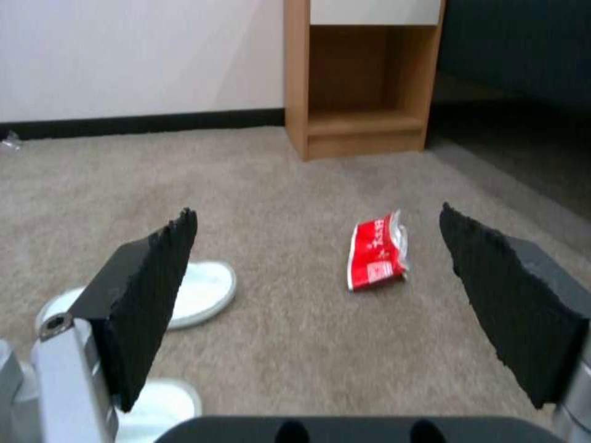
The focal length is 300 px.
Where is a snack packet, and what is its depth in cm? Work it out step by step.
Pixel: (377, 251)
Endpoints: (348, 257), (407, 242)
Span in pixels = sqrt((407 - 348)^2 + (257 - 242)^2) = 61 px
Actual span ≈ 10.9 cm
Depth = focal length * actual span / span in pixels = 300 * 10.9 / 61 = 53.6 cm
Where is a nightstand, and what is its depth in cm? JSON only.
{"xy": [364, 80], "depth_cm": 112.8}
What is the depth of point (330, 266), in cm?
52.0
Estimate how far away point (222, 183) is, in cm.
76.6
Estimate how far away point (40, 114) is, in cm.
97.4
